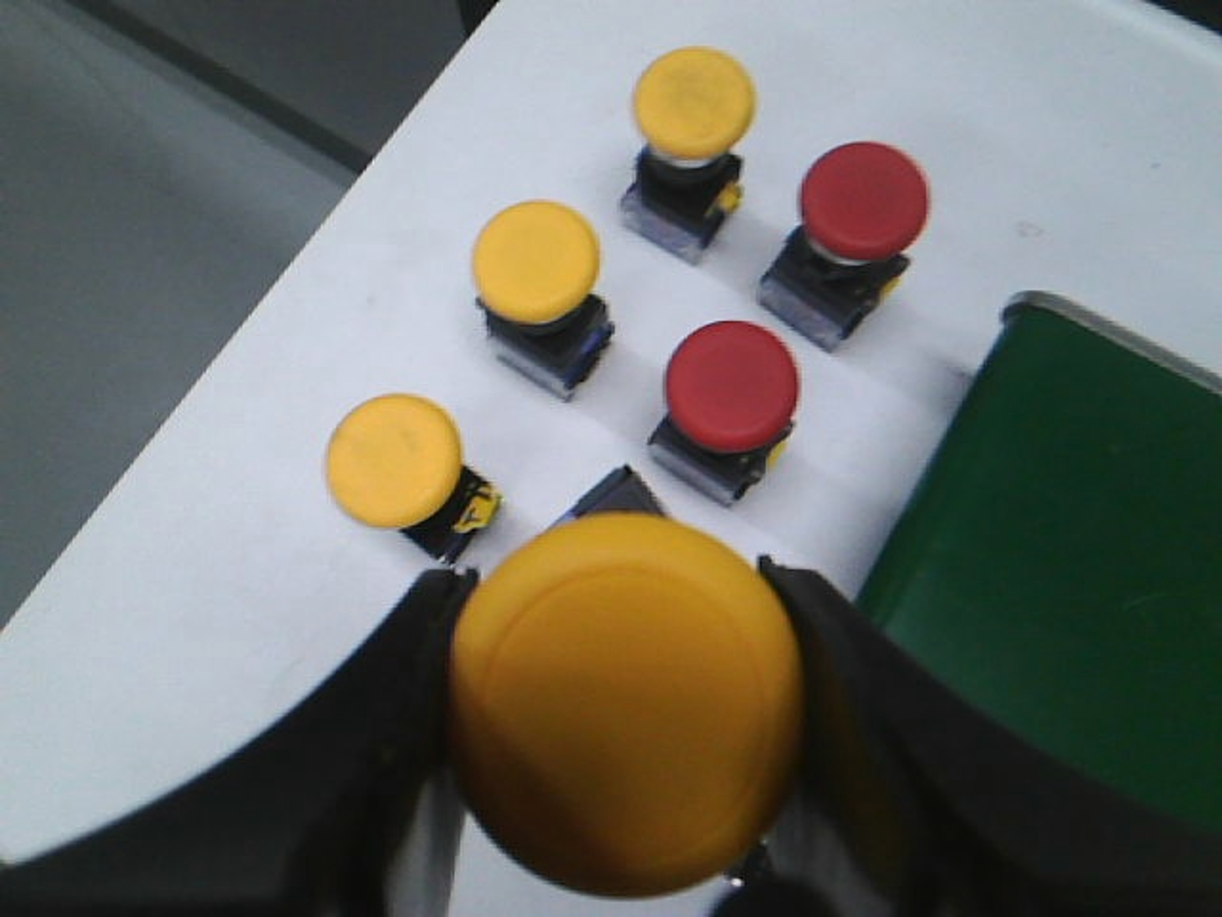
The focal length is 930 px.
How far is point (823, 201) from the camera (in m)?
0.276
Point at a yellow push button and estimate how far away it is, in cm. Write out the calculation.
Location: (694, 100)
Edge pixels: (634, 104), (753, 104)
Span in the image = 753 − 634 = 119 px
Real span ≈ 3.6 cm
Depth = focal length × real span ÷ span in the image = 930 × 3.6 ÷ 119 = 28.1 cm
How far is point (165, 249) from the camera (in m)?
1.224
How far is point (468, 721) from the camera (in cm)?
10.0
